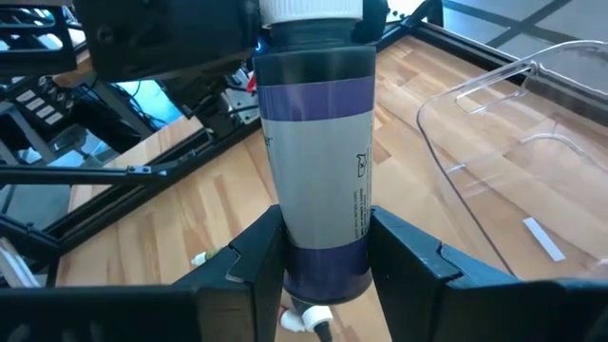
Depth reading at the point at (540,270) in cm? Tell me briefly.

The depth is 26.7 cm.

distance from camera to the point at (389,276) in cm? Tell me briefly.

About 8.3 cm from the camera.

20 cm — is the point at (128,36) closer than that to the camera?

yep

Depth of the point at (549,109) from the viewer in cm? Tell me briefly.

The camera is 35.4 cm from the point at (549,109).

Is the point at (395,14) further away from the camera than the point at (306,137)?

yep

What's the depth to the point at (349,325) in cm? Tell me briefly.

The point at (349,325) sits about 29.7 cm away.

